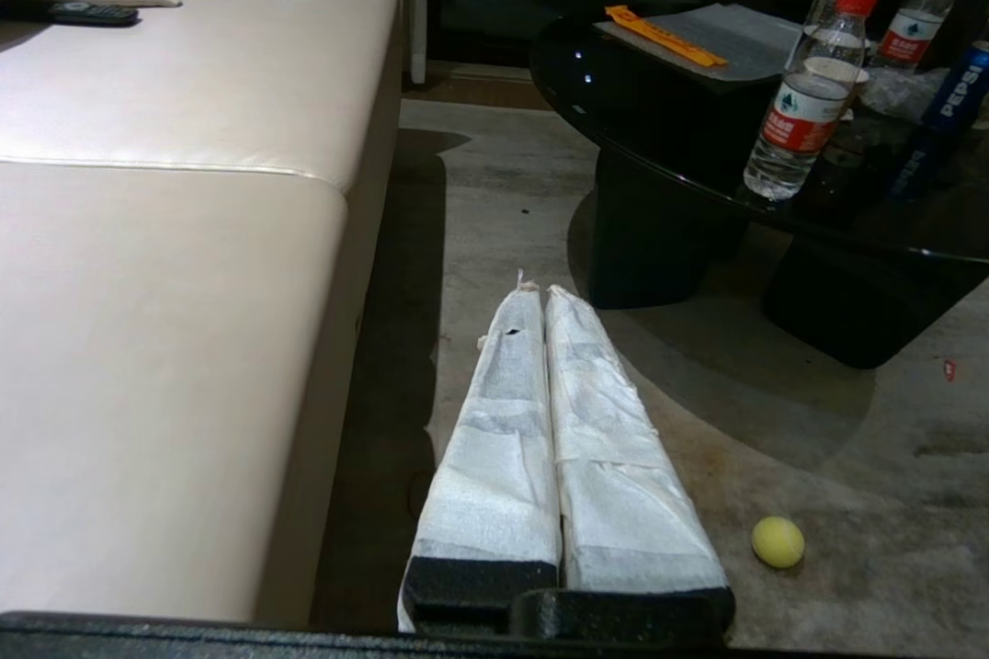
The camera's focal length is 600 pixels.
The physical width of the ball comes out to 7 centimeters.
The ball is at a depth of 80 centimeters.
